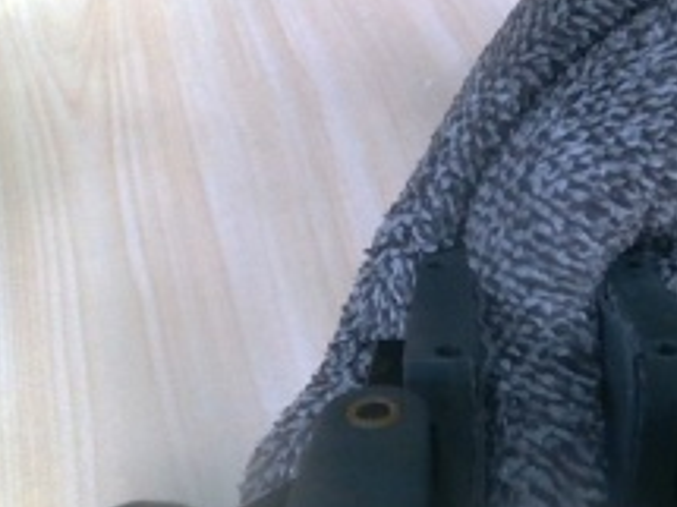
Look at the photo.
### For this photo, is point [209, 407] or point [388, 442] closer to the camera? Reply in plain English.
Going with point [388, 442].

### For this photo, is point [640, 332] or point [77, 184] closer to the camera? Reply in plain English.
Going with point [640, 332].

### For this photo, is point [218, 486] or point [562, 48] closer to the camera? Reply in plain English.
Going with point [562, 48].

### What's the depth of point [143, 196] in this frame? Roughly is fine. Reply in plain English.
0.22 m from the camera.

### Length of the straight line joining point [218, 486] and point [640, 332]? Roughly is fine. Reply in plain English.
Estimated: 0.12 m.

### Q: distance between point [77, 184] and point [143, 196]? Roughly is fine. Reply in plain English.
Around 0.03 m, point to point.

